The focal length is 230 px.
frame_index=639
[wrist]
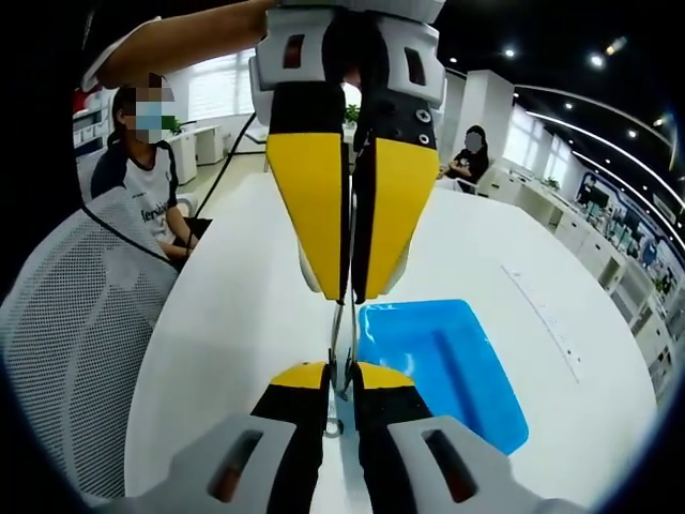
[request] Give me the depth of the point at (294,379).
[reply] 8.4cm
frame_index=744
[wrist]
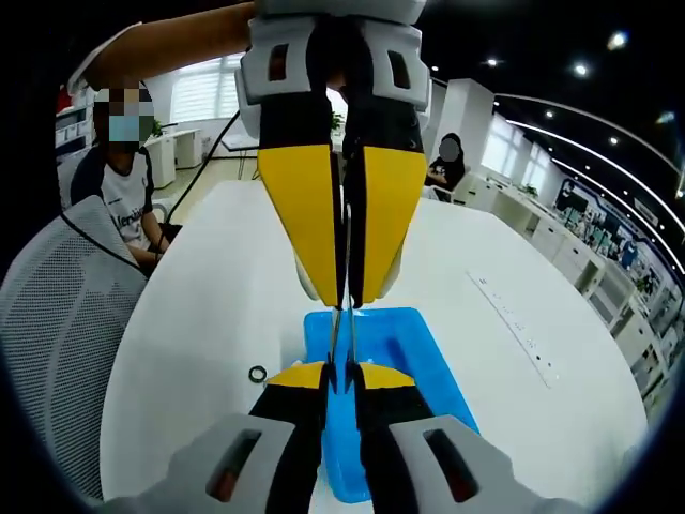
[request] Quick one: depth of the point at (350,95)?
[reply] 6.7cm
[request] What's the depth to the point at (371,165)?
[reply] 6.0cm
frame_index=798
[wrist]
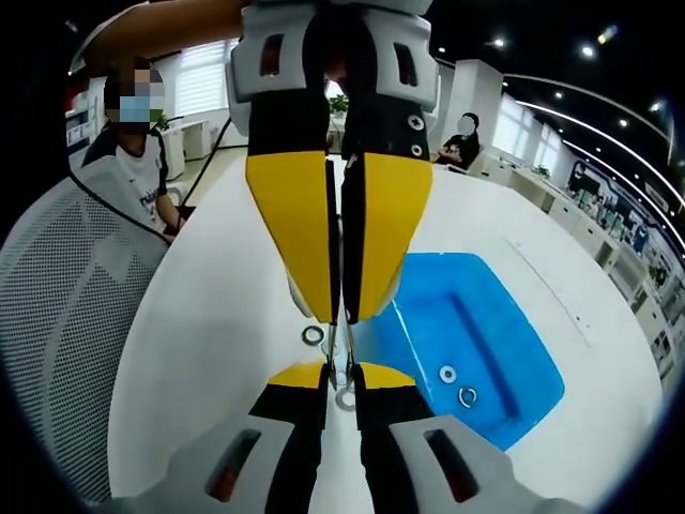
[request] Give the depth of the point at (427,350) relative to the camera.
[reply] 17.2cm
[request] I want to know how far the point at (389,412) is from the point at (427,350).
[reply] 12.4cm
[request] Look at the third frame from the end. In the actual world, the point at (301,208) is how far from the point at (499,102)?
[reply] 479.8cm
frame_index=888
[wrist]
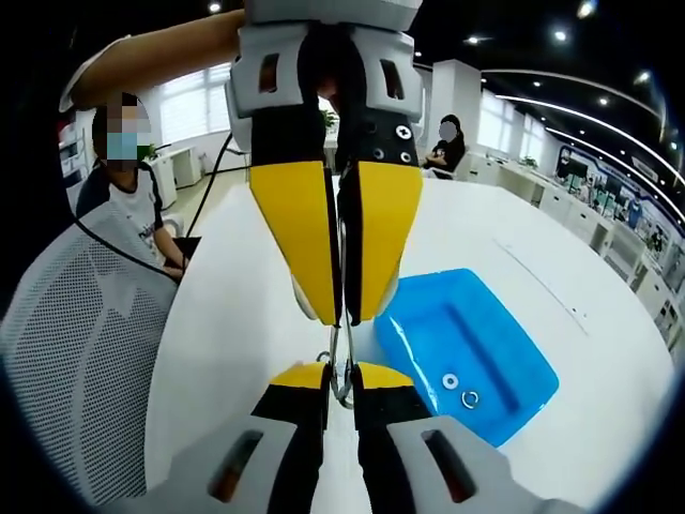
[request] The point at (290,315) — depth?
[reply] 23.2cm
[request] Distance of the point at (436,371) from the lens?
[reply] 17.9cm
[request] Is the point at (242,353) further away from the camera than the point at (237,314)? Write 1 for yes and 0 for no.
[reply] 0
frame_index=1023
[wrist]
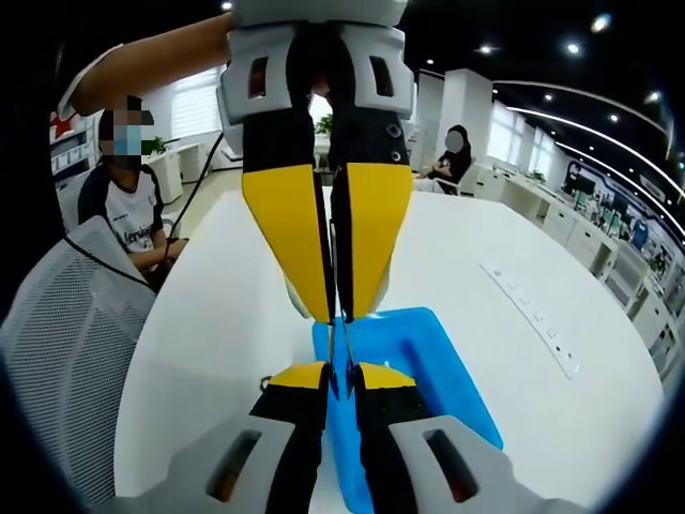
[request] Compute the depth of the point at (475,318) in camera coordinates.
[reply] 27.9cm
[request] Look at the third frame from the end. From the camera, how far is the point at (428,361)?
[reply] 16.3cm
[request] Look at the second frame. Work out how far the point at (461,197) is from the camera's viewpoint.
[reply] 366.1cm
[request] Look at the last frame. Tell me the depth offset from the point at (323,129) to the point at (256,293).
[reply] -244.1cm
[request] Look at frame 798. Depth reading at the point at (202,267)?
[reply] 21.5cm
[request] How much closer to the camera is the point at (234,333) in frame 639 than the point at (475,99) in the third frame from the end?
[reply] 253.5cm
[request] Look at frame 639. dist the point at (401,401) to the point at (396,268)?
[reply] 5.0cm
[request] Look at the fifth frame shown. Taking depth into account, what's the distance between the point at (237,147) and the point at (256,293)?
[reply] 25.2cm
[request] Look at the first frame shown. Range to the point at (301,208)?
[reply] 5.6cm
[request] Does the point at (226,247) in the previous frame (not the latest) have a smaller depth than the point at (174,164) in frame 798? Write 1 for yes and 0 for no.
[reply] 1
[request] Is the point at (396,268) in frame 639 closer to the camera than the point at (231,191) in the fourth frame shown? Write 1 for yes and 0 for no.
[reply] 1
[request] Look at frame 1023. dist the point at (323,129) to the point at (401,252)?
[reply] 297.1cm
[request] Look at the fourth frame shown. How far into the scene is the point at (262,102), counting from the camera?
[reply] 5.6cm
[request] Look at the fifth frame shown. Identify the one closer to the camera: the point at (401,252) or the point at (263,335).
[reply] the point at (263,335)
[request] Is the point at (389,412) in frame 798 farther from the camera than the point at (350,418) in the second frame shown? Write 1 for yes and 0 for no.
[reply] 0
